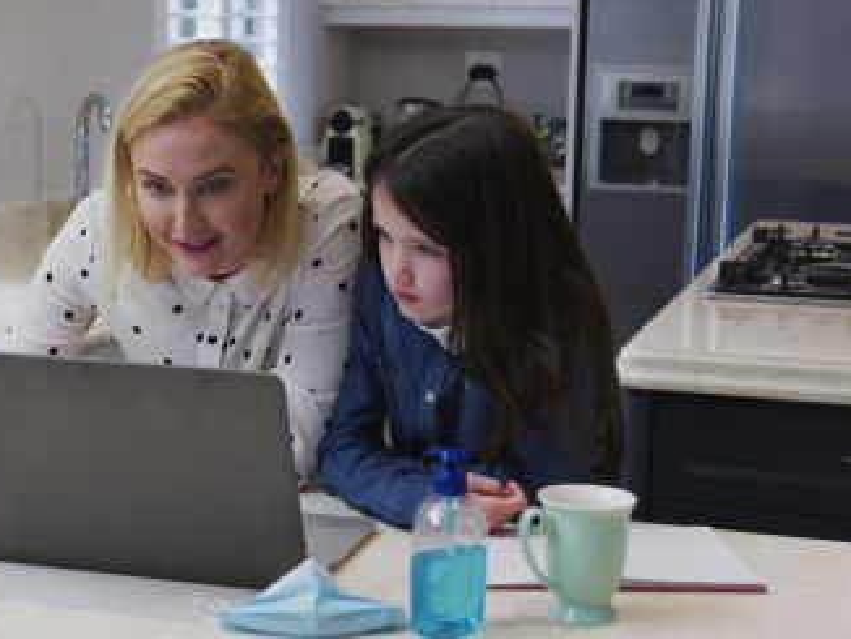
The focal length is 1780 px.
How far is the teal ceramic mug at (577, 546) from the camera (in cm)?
152.9
